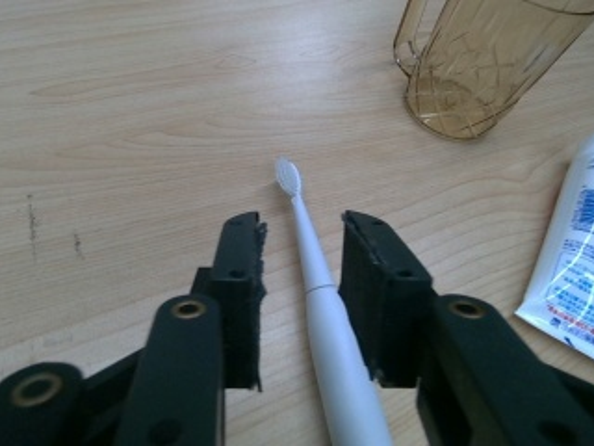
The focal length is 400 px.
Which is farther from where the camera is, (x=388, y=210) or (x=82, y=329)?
(x=388, y=210)

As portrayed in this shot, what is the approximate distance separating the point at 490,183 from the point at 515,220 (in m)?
0.030

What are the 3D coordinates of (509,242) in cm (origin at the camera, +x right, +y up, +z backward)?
(13.2, -1.2, -26.3)

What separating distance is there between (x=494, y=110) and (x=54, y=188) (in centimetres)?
27.7

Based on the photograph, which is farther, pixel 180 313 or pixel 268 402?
pixel 268 402

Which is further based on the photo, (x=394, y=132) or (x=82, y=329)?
(x=394, y=132)

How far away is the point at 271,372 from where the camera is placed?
191 mm

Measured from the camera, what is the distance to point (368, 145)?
28.1cm

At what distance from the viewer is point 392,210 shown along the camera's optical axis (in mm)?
257

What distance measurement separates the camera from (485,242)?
0.259 meters

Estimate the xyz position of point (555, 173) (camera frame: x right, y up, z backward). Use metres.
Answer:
(0.185, 0.035, -0.305)

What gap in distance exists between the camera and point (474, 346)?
0.063m

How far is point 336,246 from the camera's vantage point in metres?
0.235

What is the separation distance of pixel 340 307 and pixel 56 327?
134 millimetres

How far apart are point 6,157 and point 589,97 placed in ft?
1.457

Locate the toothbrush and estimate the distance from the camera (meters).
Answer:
(314,270), 0.209 meters

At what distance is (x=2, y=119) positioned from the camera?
0.229 m

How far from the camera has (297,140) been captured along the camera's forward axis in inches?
10.65
